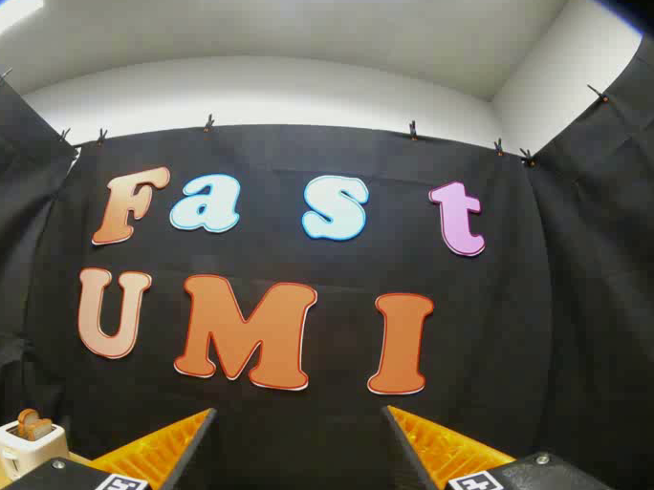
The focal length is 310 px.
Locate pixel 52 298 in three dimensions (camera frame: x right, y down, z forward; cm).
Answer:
(-92.7, 17.0, 74.3)

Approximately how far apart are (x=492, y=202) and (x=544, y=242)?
0.233 metres

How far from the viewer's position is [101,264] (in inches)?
31.78

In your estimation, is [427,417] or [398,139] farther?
[398,139]

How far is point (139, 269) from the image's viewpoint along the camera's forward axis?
0.806 meters

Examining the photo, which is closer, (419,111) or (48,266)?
(48,266)

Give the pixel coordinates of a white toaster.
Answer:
(28, 447)

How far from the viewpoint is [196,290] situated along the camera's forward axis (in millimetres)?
784

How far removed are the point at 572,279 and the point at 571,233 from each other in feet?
0.489

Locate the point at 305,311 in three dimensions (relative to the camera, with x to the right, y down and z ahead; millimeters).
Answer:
(-53, 193, 772)

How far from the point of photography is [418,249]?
2.816ft

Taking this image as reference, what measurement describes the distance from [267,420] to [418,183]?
0.898 m

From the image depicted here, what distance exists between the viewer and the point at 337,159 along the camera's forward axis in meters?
0.988

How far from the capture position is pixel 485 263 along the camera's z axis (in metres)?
0.849

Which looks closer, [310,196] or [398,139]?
[310,196]

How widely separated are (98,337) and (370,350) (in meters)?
0.798

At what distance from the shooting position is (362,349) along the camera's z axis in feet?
2.424

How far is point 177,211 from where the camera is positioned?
0.888 m
